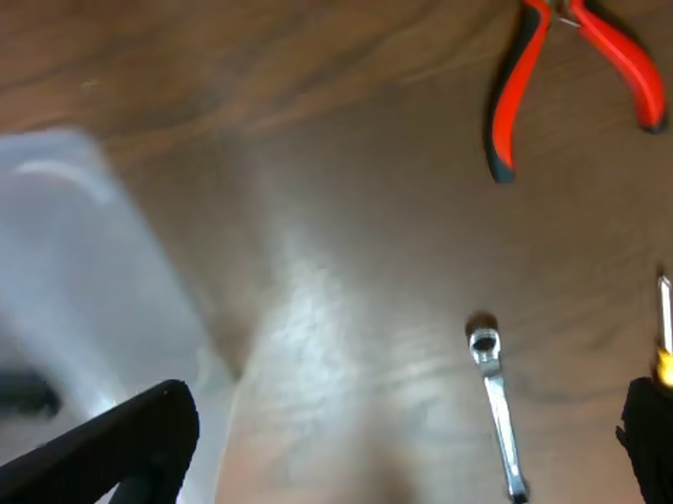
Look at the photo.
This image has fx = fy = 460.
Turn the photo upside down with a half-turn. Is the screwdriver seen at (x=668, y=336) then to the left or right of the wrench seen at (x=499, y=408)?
Left
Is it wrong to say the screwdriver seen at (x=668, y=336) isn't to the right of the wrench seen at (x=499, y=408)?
Yes
